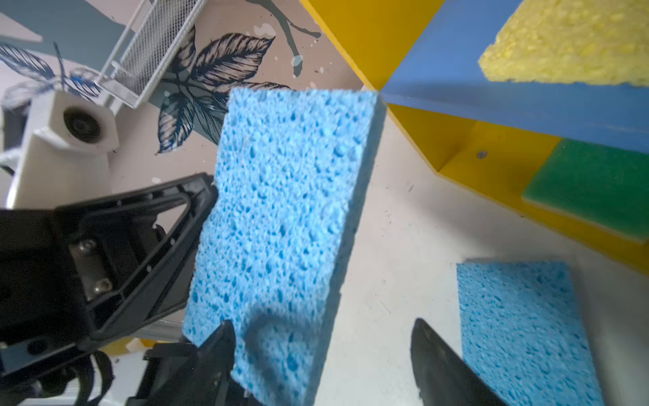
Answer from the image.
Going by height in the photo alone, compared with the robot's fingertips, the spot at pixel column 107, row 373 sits lower.
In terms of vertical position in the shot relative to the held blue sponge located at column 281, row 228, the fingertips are further down.
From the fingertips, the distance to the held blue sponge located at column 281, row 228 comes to 4.2 cm.
